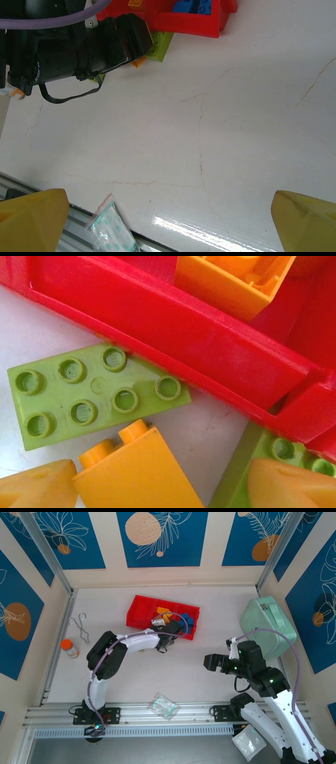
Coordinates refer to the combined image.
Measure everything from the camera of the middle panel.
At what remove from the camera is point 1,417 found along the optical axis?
0.114 m

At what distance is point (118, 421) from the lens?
0.327 ft

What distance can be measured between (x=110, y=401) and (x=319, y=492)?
7.0 centimetres

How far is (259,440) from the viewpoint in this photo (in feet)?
0.334

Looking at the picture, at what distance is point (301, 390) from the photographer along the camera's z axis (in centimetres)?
7.9

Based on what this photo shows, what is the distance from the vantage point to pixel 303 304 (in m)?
0.125

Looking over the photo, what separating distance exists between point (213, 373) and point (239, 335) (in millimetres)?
15

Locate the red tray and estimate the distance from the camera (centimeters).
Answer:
[164,338], 8.2 centimeters

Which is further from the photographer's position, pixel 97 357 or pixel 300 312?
pixel 300 312

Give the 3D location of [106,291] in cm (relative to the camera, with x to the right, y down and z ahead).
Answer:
(-1.8, -2.6, 7.8)

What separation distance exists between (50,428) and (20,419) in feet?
0.039

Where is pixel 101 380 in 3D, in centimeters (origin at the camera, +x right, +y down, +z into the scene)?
(-2.5, -0.1, 10.0)

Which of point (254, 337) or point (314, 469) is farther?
point (314, 469)

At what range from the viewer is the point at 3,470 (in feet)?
0.368

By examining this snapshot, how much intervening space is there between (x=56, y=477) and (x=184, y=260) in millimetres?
75

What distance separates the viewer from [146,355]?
8.8 cm

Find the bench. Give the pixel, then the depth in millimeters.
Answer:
[5,324], 118 millimeters

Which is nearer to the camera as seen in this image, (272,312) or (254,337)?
(254,337)

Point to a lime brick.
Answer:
(282, 449)

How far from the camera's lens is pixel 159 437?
8.8cm
